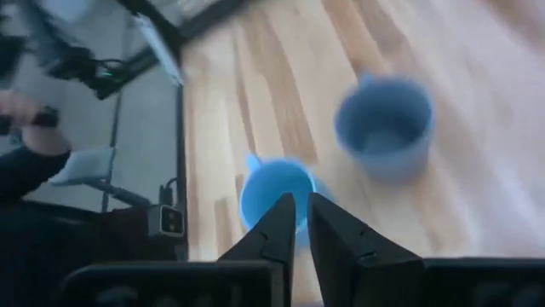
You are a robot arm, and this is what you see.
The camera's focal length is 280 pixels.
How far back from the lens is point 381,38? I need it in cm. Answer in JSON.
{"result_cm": 40.1}
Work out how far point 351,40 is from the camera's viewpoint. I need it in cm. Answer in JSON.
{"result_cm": 42.6}
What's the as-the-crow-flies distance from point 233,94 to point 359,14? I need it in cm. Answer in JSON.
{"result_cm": 24.7}
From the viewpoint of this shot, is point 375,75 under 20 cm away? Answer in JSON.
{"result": false}
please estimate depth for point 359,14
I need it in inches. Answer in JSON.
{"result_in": 17.2}
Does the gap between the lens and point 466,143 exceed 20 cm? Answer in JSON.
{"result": true}
